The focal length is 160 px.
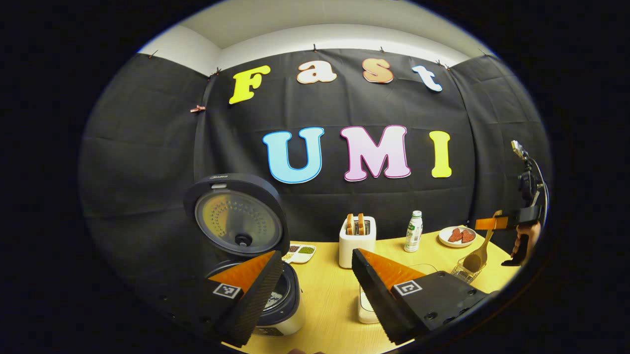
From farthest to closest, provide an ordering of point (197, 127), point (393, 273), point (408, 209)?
point (197, 127), point (408, 209), point (393, 273)

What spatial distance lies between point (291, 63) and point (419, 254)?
1.384 m

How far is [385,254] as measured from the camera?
538 millimetres

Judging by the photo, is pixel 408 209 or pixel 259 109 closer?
pixel 408 209

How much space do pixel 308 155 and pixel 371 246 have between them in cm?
57.5

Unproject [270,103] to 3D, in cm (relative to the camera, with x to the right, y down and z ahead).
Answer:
(-26.2, -49.3, 82.1)

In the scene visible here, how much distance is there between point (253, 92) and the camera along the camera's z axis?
2.687ft

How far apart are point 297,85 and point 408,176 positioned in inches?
33.92

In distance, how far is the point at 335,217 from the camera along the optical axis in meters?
0.818

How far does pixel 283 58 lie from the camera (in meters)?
0.791

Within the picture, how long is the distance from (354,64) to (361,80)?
164 millimetres

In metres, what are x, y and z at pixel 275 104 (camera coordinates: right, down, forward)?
(-0.227, -0.481, 0.820)

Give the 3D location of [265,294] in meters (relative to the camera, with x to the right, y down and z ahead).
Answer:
(-0.036, 0.096, 0.080)

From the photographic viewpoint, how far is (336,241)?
823mm

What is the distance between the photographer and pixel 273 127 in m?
0.831

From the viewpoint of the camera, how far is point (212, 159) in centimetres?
86.0

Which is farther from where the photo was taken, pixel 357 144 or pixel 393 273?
pixel 357 144

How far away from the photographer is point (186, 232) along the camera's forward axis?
666mm

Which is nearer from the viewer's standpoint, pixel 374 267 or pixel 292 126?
pixel 374 267

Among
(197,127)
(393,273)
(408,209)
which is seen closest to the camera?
(393,273)

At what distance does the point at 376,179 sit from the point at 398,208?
0.714 ft

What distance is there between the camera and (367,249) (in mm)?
463

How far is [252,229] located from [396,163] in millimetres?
731
